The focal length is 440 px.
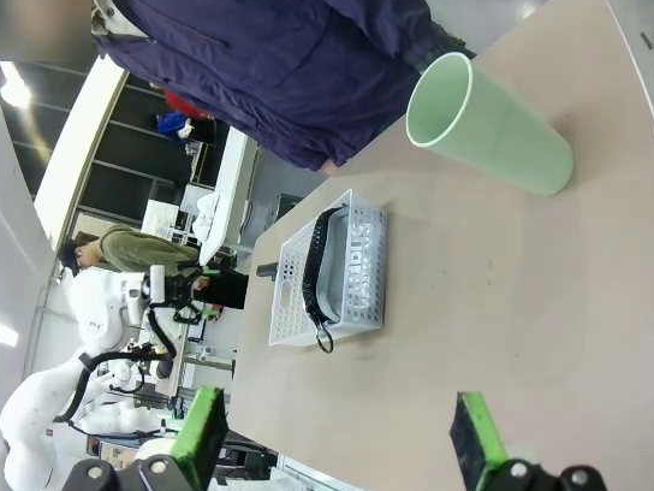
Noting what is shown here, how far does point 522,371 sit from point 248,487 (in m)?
0.851

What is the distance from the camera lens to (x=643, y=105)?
11.95 inches

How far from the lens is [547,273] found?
379mm

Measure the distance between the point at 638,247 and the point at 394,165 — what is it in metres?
0.427

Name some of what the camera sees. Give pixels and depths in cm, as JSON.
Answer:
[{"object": "cup", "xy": [493, 131], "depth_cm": 32.0}]

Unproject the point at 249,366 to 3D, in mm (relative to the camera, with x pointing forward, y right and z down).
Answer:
(1069, -196, 306)

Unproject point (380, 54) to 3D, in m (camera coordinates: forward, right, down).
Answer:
(0.658, 0.088, -0.307)

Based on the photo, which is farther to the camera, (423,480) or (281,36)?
(281,36)

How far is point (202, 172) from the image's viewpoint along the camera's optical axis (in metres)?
5.173

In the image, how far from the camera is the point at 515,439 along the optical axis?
35.6 cm

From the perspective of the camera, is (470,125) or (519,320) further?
(519,320)

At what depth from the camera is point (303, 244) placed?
2.627 ft

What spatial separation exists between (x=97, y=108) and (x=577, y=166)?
5433 mm

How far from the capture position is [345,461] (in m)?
0.580

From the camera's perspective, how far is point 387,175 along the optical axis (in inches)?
27.07

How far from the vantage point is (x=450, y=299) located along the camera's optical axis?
49.1 cm

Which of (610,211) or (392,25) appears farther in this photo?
(392,25)

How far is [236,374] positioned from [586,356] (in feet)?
3.225
